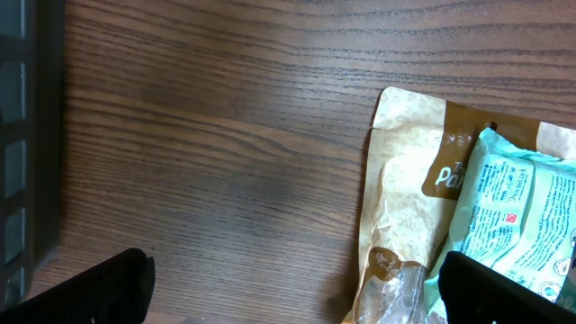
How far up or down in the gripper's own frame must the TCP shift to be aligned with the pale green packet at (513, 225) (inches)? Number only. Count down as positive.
1.5
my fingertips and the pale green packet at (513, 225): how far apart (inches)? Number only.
6.2
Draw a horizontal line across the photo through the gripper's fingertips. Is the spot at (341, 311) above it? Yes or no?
No
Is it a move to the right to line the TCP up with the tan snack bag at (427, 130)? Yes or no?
Yes
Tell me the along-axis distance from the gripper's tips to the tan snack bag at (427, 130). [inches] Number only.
4.2
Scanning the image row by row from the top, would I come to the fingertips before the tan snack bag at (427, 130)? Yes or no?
No
